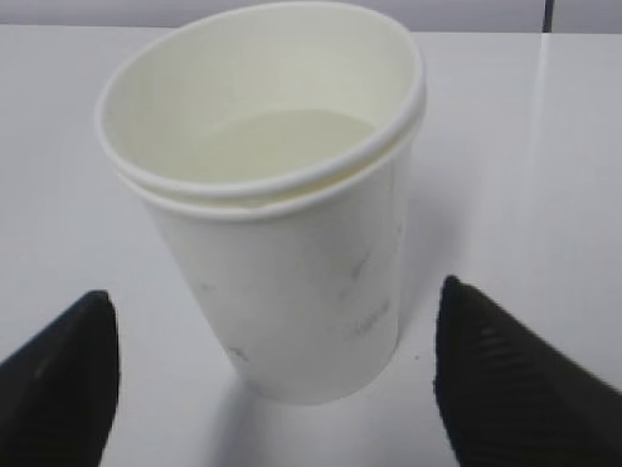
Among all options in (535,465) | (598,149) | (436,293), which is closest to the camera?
(535,465)

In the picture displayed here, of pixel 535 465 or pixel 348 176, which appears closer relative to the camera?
pixel 535 465

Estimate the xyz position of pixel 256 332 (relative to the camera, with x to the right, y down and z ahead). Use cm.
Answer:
(-1.4, 2.5, 15.5)

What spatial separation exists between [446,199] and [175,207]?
0.435 feet

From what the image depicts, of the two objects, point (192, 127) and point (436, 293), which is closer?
point (192, 127)

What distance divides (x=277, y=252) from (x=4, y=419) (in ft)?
0.205

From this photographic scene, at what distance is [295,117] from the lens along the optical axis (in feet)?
0.562

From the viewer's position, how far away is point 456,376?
112mm

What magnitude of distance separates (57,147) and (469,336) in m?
0.245

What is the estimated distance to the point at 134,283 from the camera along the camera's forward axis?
220mm

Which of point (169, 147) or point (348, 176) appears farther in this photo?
point (169, 147)

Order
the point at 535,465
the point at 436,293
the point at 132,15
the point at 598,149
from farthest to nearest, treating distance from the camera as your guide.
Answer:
the point at 132,15, the point at 598,149, the point at 436,293, the point at 535,465

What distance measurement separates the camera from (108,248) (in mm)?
235

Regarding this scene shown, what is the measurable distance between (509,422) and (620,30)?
0.893ft

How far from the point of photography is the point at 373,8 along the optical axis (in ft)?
1.101

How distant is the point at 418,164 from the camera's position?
0.245 meters

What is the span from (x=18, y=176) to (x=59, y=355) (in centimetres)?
21.6

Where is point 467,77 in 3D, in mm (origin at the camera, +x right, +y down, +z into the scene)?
(71, -71, 282)

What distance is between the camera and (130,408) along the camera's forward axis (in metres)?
0.184

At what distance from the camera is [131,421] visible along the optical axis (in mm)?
181

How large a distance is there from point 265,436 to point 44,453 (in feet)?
0.314

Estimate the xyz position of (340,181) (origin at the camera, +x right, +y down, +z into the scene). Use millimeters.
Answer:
(6, -10, 119)

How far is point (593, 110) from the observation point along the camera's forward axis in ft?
0.825
